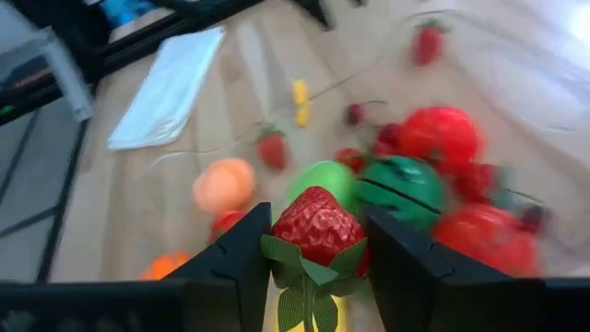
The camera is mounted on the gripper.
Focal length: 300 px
Question: what is distance between pixel (34, 276) and the strawberry at pixel (318, 226)
[cm] Round it. Return JSON.
Answer: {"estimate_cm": 39}

Question: Depth reading at pixel (226, 86)? [cm] Round it. Return JSON.
Answer: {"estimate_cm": 42}

Question: Answer this for the image: the striped green fruit at pixel (403, 188) closer to the camera than the strawberry at pixel (318, 226)? Return JSON.
Answer: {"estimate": false}

Question: Please compare pixel (104, 106) and pixel (34, 276) and say which is nearer to the camera. Return JSON.
Answer: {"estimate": "pixel (34, 276)"}

Question: Say whether pixel (348, 235) is located less than 20 cm from the camera that shot this. Return JSON.
Answer: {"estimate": true}

Question: Which is closest to the camera between pixel (547, 101) and pixel (200, 36)? Return JSON.
Answer: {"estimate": "pixel (547, 101)"}

Question: depth from camera for pixel (337, 240)
[cm] Round it. Return JSON.
Answer: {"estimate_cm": 8}

